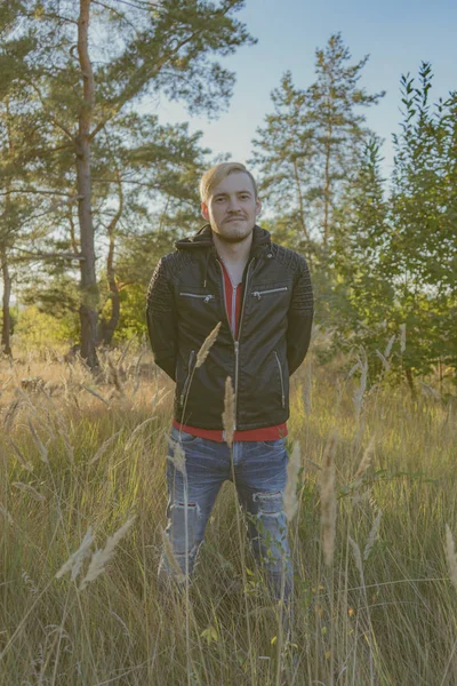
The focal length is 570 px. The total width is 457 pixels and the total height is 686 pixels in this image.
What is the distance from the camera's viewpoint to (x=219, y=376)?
2201mm

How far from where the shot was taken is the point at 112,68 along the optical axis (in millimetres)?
12172

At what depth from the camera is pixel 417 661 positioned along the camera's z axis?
76.7 inches

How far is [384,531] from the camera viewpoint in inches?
102

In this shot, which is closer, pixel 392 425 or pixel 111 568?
pixel 111 568

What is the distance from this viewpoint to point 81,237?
44.3 feet

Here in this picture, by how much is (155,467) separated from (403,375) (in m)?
4.22

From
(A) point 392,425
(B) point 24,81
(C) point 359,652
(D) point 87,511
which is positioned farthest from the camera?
(B) point 24,81

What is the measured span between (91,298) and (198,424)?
1043 cm

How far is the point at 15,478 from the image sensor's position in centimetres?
312

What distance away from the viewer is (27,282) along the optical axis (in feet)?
55.3

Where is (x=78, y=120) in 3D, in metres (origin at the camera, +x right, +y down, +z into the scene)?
(-3.39, -5.02, 12.86)

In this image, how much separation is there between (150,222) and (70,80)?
226 inches

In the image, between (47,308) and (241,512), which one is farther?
(47,308)

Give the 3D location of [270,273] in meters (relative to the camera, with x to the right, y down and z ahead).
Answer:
(0.17, -0.27, 2.26)

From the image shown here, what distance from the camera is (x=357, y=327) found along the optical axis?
6.29 meters

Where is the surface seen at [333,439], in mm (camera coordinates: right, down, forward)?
(173, 160, 942)

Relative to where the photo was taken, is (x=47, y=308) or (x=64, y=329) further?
(x=64, y=329)

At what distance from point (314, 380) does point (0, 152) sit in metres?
10.1

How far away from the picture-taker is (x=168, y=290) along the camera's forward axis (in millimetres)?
2309

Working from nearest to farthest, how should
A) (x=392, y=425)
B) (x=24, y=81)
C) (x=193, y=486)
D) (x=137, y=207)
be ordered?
(x=193, y=486)
(x=392, y=425)
(x=24, y=81)
(x=137, y=207)

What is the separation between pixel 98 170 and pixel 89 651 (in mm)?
14518

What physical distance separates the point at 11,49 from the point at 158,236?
6224 mm
